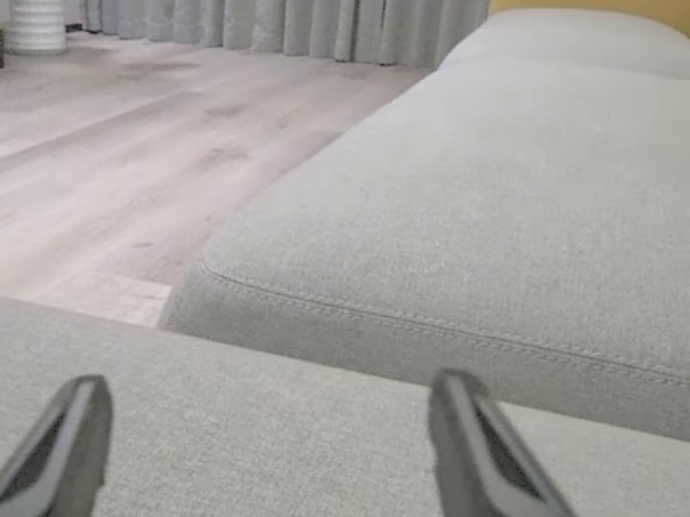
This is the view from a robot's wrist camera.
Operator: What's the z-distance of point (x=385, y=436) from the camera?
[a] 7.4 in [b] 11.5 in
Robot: [b] 11.5 in
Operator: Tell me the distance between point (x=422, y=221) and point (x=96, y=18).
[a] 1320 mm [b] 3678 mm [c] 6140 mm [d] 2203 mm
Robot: [b] 3678 mm
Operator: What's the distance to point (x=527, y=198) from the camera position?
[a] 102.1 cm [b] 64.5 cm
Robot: [b] 64.5 cm
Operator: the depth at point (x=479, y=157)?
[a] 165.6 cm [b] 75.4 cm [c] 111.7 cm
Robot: [b] 75.4 cm
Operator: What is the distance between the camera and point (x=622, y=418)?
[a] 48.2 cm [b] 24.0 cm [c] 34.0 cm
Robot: [a] 48.2 cm
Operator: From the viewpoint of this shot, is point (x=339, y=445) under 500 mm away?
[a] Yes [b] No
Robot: [a] Yes
